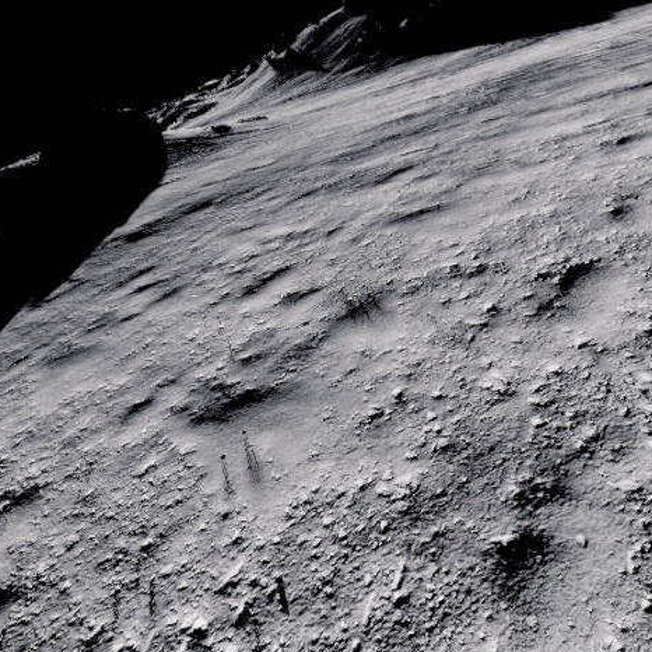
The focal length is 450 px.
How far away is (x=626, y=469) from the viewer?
8.84 ft

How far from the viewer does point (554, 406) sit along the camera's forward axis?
320 centimetres

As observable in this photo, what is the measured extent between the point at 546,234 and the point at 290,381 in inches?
132

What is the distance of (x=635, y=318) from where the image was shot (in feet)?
11.7

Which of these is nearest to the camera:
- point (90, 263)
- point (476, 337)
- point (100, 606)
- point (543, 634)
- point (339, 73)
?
point (543, 634)

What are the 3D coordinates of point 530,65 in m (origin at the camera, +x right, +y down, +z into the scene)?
(8.93, -11.38, 18.30)

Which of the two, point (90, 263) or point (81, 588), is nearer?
point (81, 588)

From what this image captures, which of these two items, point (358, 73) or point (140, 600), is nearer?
point (140, 600)

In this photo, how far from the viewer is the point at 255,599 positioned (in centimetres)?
290

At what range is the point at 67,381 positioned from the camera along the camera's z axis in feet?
21.0

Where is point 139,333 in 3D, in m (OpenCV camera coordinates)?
(-2.84, 0.08, 6.88)

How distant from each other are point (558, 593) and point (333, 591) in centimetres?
120

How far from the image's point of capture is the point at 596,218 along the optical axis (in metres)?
4.95

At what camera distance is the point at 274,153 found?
16595 mm

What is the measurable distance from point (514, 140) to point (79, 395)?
8678 mm

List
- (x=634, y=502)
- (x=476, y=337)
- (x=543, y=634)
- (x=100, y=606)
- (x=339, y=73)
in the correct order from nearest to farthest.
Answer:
1. (x=543, y=634)
2. (x=634, y=502)
3. (x=100, y=606)
4. (x=476, y=337)
5. (x=339, y=73)

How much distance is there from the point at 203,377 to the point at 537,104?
10.8 metres

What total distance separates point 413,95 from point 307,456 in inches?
829

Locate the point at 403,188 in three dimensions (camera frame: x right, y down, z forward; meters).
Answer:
(1.48, -2.65, 8.28)

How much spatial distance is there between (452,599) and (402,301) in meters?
3.03

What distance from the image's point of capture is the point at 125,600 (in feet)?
10.6

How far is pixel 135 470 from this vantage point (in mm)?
4303

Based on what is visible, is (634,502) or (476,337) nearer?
(634,502)
